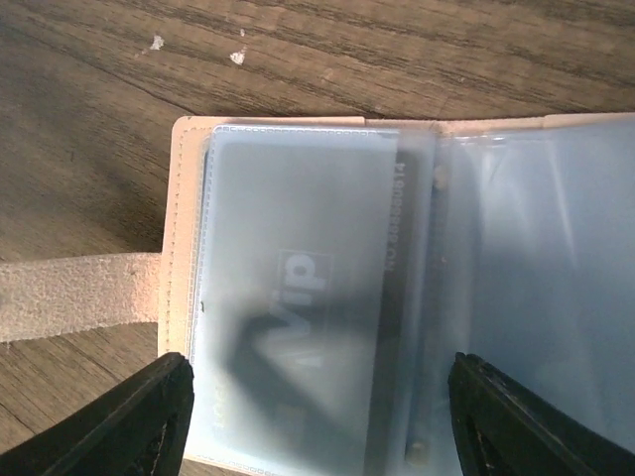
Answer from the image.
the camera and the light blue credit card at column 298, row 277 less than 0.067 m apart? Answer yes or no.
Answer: no
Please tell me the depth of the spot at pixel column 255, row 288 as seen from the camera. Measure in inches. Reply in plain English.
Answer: The range from the camera to the spot at pixel column 255, row 288 is 4.2 in.
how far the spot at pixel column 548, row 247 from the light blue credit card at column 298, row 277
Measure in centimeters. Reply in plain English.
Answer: The real-world distance between the spot at pixel column 548, row 247 and the light blue credit card at column 298, row 277 is approximately 6.2 cm.
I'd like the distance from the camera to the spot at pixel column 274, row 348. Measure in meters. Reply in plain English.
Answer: In camera coordinates, the spot at pixel column 274, row 348 has a depth of 0.105 m.
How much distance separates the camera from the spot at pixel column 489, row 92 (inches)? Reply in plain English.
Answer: In camera coordinates, the spot at pixel column 489, row 92 has a depth of 3.9 in.
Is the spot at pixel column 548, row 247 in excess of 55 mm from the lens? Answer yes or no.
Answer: yes
